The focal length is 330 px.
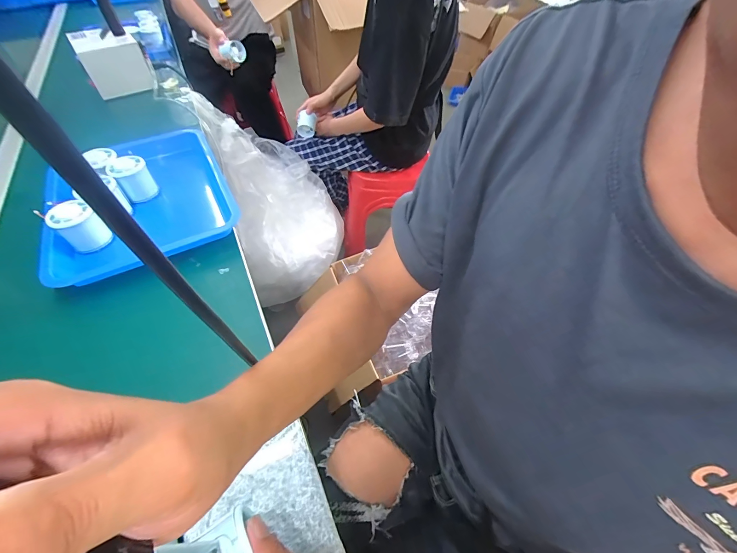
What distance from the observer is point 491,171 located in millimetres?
235

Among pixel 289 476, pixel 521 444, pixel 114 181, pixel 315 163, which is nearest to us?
pixel 521 444

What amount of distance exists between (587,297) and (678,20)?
146mm

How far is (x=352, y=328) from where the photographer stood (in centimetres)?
31.0

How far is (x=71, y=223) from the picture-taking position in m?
0.45

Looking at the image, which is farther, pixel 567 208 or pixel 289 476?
pixel 289 476

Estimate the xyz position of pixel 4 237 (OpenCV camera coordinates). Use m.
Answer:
(-0.615, -0.066, 0.555)

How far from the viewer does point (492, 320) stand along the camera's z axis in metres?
0.27

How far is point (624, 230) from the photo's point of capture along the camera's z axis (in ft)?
0.56

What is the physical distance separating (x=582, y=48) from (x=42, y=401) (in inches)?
11.95

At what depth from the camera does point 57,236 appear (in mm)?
458

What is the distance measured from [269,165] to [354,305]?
3.133 ft

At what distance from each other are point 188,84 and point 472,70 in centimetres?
217.1

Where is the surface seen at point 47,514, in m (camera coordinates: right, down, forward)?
(-0.073, 0.054, 0.075)

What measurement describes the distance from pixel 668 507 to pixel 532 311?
127mm

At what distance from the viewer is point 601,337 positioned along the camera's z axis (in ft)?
0.64

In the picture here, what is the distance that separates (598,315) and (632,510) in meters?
0.13

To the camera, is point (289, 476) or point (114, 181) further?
point (114, 181)

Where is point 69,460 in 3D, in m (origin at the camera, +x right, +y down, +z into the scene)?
(-0.095, 0.058, 0.104)

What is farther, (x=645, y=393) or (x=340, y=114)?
(x=340, y=114)

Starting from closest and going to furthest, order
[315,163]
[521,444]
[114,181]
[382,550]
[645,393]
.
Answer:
[645,393]
[521,444]
[382,550]
[114,181]
[315,163]

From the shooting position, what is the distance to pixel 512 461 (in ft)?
0.97

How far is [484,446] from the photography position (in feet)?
1.09
